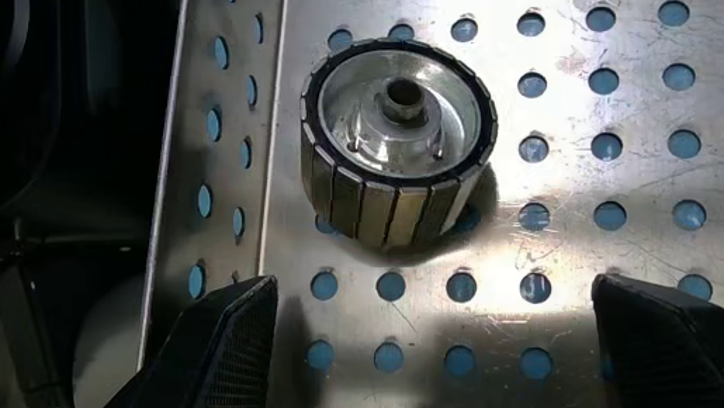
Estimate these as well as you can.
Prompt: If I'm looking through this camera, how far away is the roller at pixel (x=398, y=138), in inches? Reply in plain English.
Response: From the viewpoint of this photo, the roller at pixel (x=398, y=138) is 4.0 inches away.

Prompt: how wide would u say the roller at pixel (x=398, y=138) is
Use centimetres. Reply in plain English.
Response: For the roller at pixel (x=398, y=138), the width is 3.7 centimetres.

